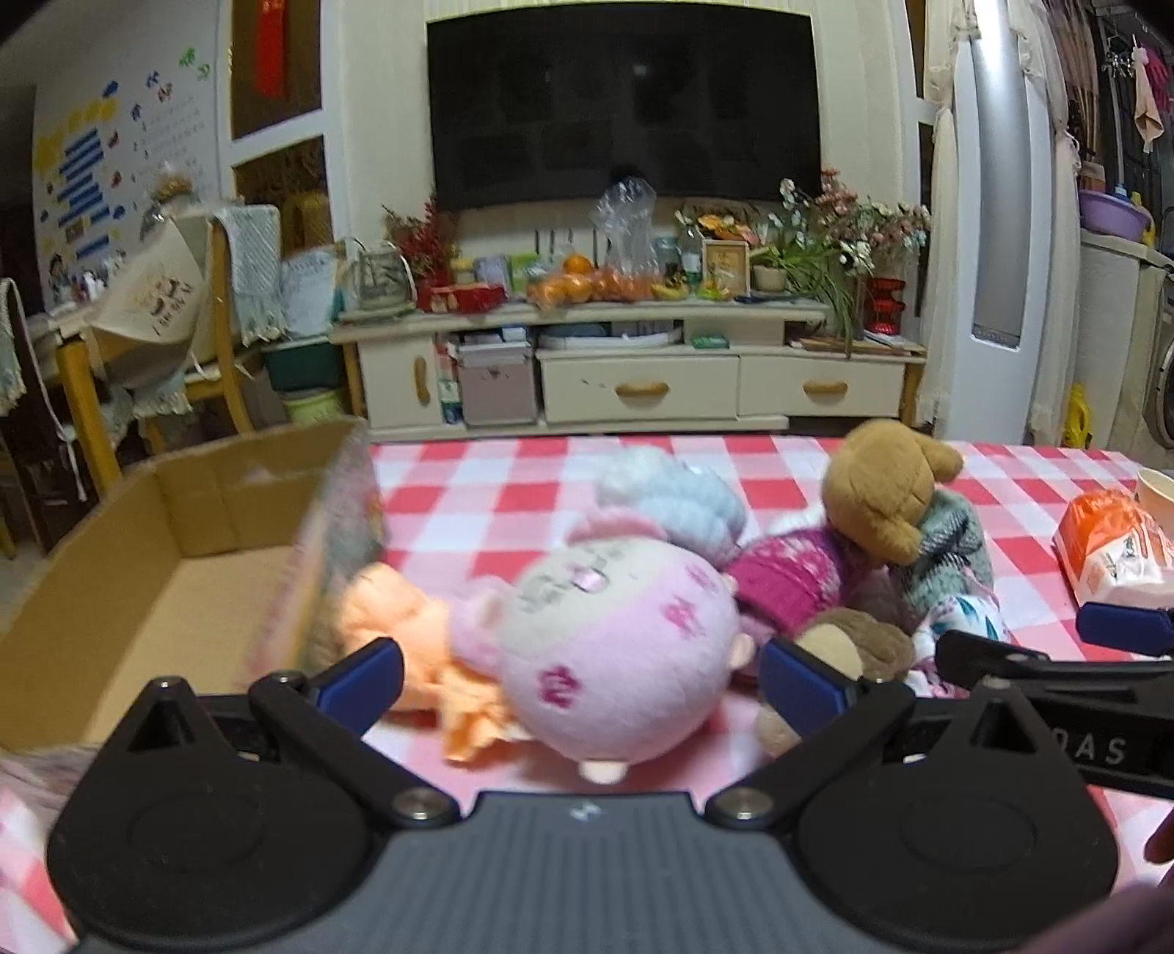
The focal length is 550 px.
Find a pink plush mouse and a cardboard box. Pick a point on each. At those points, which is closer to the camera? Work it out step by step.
Pink plush mouse: pixel (621, 641), depth ~ 19.0 cm
Cardboard box: pixel (213, 564), depth ~ 36.8 cm
Compare the depths: 19.0 < 36.8
Closer: pink plush mouse
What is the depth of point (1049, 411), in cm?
110.1
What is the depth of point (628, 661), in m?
0.187
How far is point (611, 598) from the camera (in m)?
0.200
